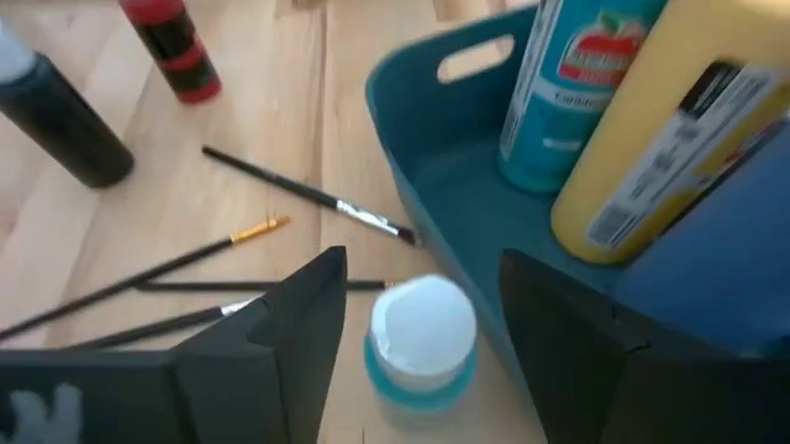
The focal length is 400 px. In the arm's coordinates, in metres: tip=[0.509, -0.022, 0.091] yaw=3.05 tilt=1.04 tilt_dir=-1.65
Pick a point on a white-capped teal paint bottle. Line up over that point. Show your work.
White-capped teal paint bottle: pixel (420, 339)
Where the gripper would land: (430, 291)
Gap right in the image ≈ -0.004 m
Gap up in the image ≈ -0.014 m
Image right, in the arm's axes = (cos(yaw), sin(yaw)) = (cos(3.05), sin(3.05)) = (-0.996, 0.091)
Image up, in the arm's axes = (-sin(yaw), cos(yaw)) = (-0.091, -0.996)
Move = gap right * image right + gap up * image up = -0.004 * (-0.996, 0.091) + (-0.014) * (-0.091, -0.996) = (0.005, 0.014) m
Target = tip + move = (0.509, -0.022) + (0.005, 0.014) = (0.514, -0.008) m
Distance to move = sqrt(0.005^2 + 0.014^2) = 0.015 m
Lined up to begin with (within 0.02 m)? 0.015 < 0.02, so yes
